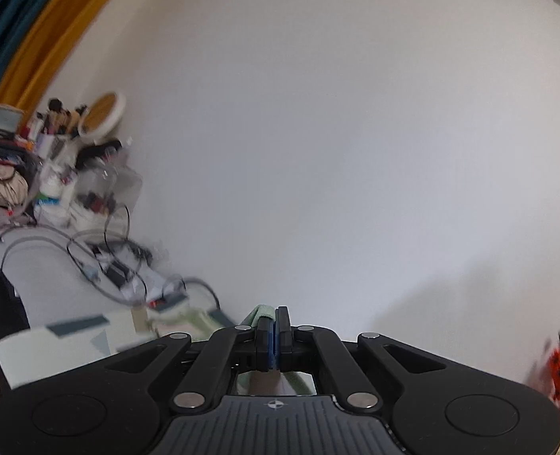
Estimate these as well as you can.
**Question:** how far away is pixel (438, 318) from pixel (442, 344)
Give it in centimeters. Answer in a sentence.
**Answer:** Measured point to point, pixel (442, 344) and pixel (438, 318) are 7.2 centimeters apart.

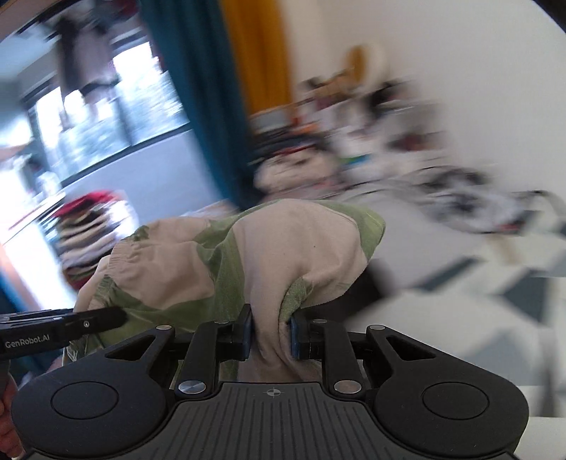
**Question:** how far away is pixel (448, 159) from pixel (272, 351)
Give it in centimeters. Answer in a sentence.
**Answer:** Measured point to point, pixel (272, 351) and pixel (448, 159) are 81.4 centimeters apart.

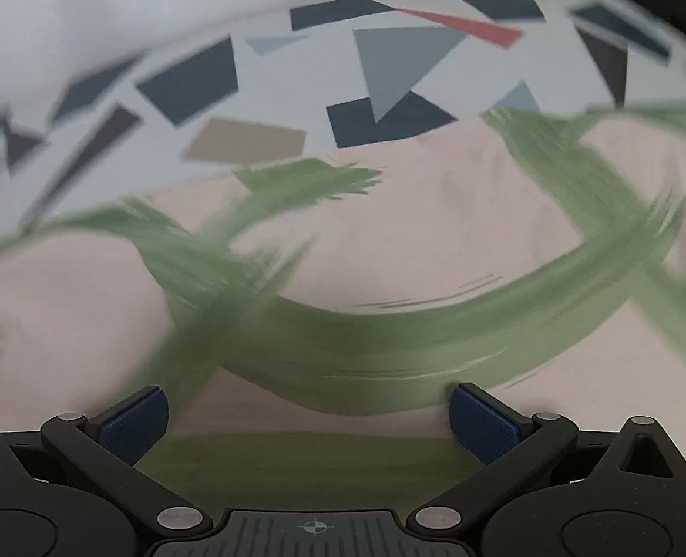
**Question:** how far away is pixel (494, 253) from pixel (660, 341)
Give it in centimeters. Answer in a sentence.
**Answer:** Measured point to point, pixel (660, 341) and pixel (494, 253) are 8.8 centimeters apart.

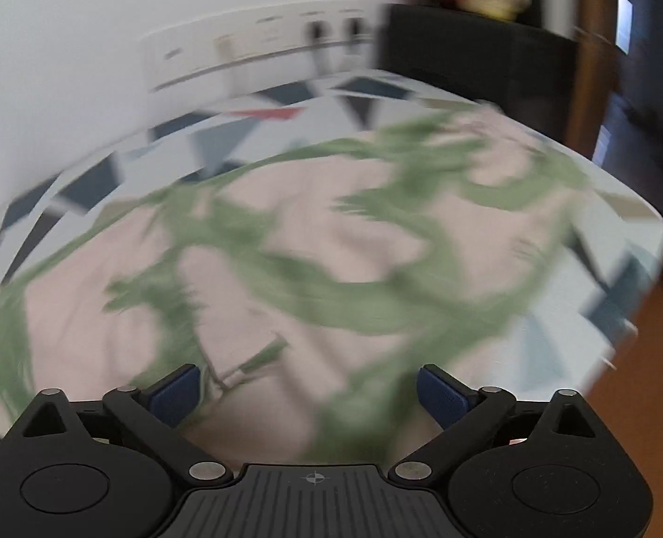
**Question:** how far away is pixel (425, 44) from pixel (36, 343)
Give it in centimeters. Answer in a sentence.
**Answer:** Measured point to point, pixel (36, 343) and pixel (425, 44) are 67.9 centimeters apart.

